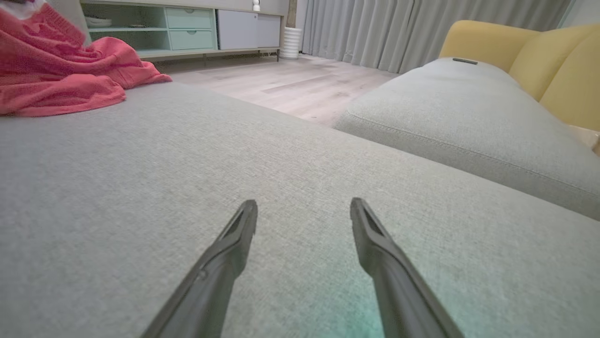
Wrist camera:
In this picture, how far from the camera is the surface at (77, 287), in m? 0.102 metres.
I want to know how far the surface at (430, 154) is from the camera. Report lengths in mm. 433 millimetres.
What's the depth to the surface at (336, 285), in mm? 112 millimetres.
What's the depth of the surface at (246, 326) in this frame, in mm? 95 millimetres.
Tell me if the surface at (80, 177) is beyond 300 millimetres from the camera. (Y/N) N.
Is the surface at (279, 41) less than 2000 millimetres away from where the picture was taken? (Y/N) N.
